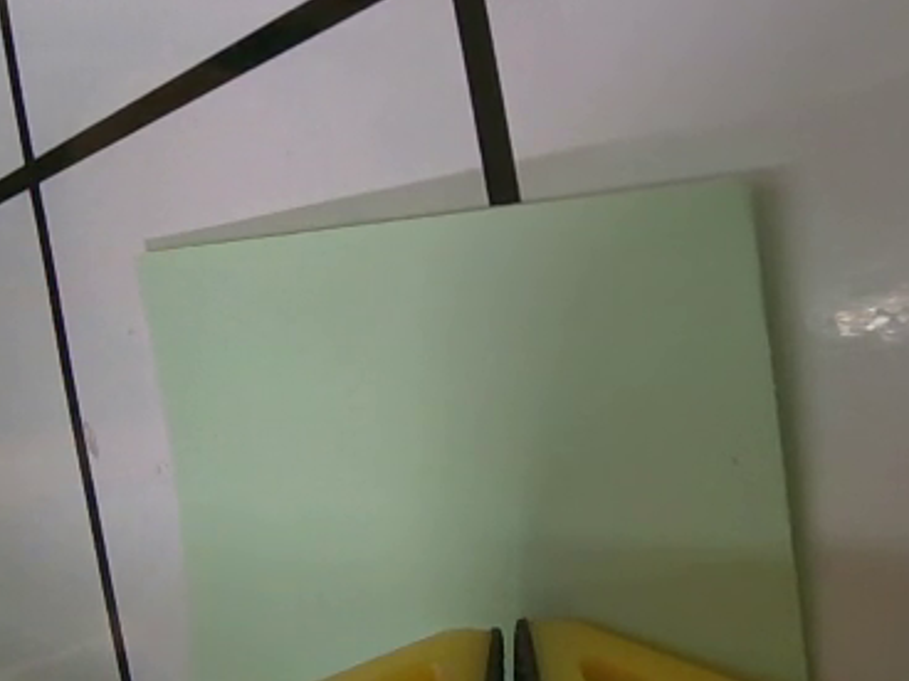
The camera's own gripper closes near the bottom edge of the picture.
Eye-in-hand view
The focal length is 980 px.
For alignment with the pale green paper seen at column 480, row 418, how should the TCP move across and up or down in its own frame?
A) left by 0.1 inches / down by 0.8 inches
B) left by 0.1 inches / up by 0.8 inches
B

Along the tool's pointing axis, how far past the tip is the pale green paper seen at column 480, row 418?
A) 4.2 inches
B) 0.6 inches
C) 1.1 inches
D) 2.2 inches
B

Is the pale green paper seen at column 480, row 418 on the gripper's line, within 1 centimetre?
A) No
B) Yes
A

